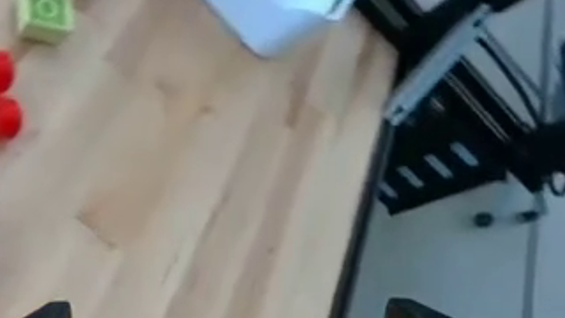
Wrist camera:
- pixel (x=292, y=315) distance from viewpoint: 46.3 centimetres.
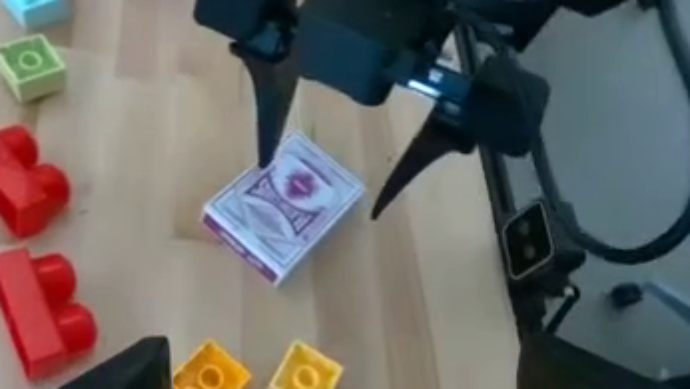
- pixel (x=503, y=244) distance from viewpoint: 46.4 centimetres.
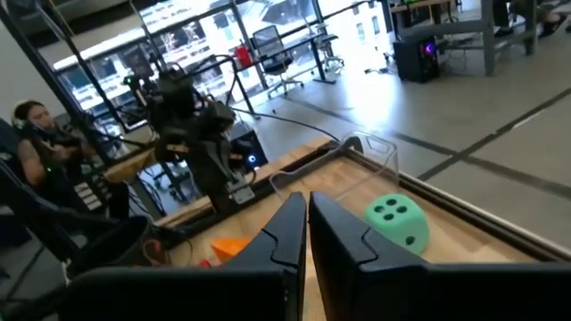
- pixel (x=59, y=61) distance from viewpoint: 353.7 centimetres.
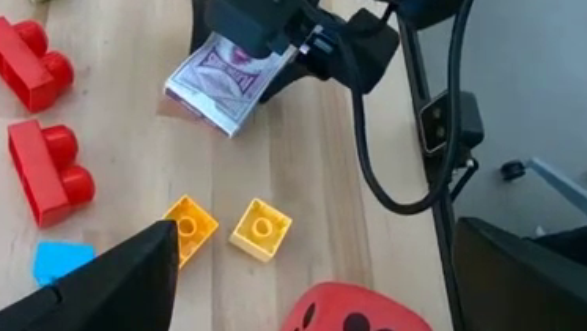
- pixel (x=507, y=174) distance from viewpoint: 160.4 centimetres.
